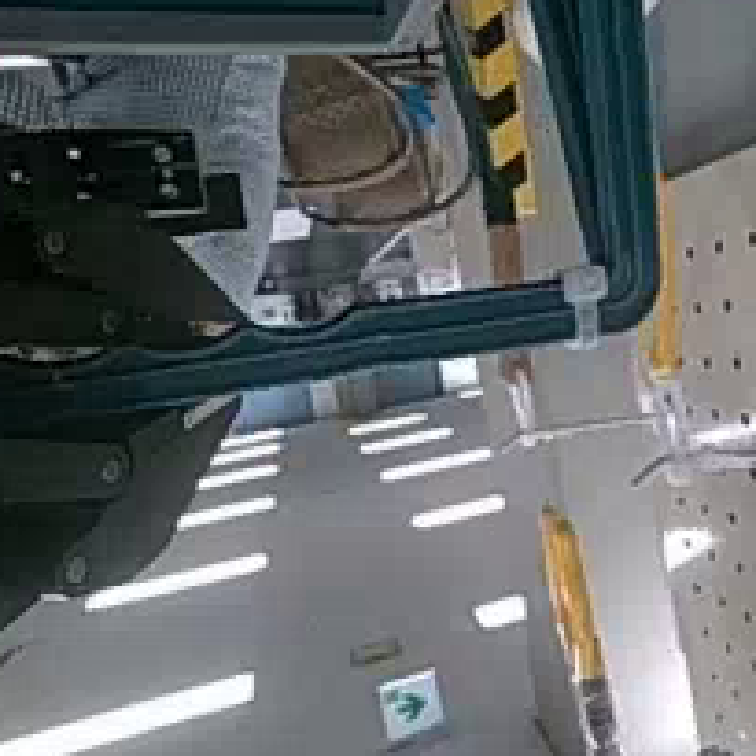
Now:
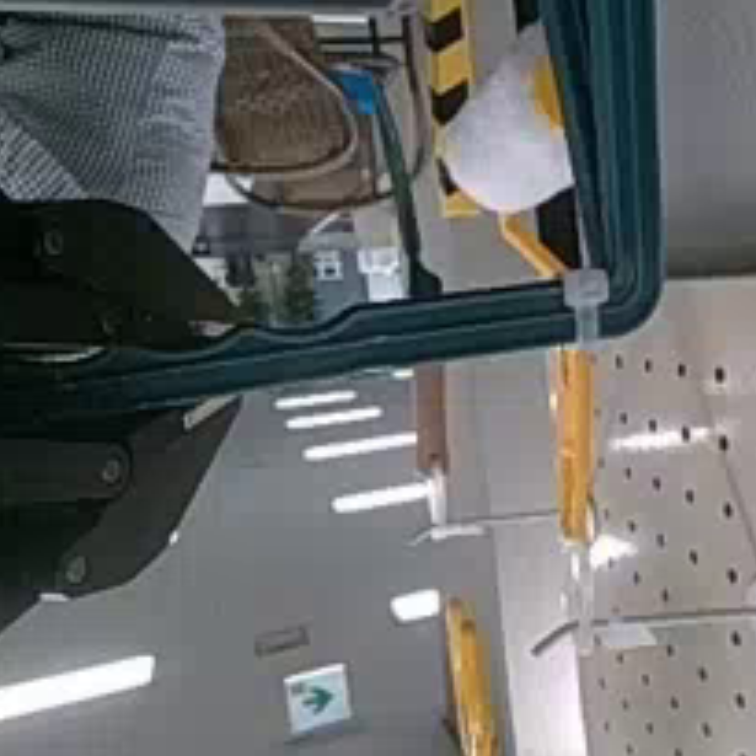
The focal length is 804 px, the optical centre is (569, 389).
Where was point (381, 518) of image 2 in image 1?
[462, 531]
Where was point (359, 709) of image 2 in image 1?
[451, 713]
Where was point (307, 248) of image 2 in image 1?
[369, 277]
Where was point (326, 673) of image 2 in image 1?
[418, 679]
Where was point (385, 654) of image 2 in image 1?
[473, 656]
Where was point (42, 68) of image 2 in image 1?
[122, 88]
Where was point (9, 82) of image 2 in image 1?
[94, 102]
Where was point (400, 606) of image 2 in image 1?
[482, 614]
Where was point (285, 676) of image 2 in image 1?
[379, 685]
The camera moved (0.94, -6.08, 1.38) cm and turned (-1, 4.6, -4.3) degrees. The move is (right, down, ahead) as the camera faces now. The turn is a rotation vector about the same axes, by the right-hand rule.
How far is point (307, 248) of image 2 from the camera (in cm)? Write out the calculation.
Same point in image 1: (369, 277)
Lens distortion: small
With the camera's turn undone = (369, 277) rotated by (1, -4.6, 4.3) degrees = (308, 242)
Shift in y = 242 - 248 = -6 px, too small to triangulate
Estimated depth ~ 477.9 cm
